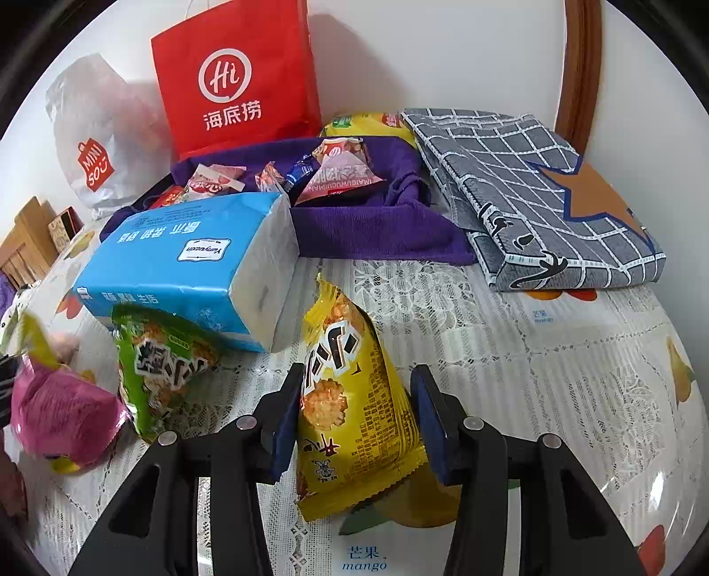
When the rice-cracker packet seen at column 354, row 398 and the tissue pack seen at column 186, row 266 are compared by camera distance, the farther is the tissue pack.
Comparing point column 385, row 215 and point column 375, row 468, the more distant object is point column 385, row 215.
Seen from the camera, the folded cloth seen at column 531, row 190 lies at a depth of 22.8 cm.
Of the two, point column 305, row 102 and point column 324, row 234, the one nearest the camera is point column 324, row 234.
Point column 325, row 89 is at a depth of 34.9 cm.
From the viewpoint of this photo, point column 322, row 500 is 8.0 cm away.
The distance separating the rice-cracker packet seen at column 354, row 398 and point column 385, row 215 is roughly 12.4 cm.
